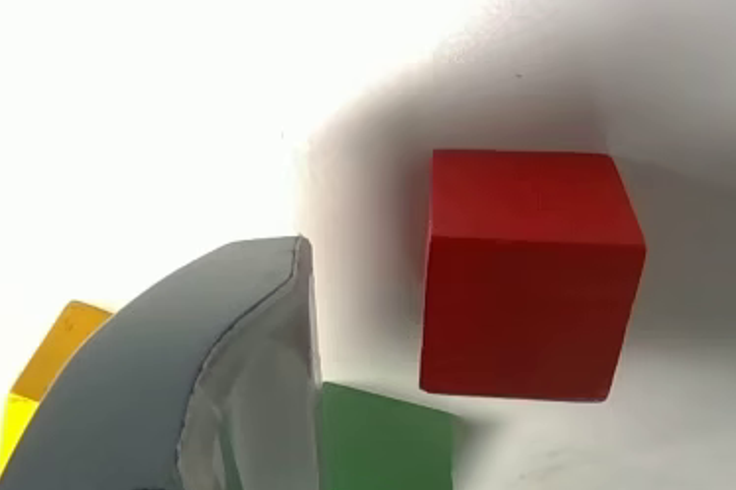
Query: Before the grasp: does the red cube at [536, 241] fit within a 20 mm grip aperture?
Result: No
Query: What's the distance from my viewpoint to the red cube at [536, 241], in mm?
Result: About 145 mm
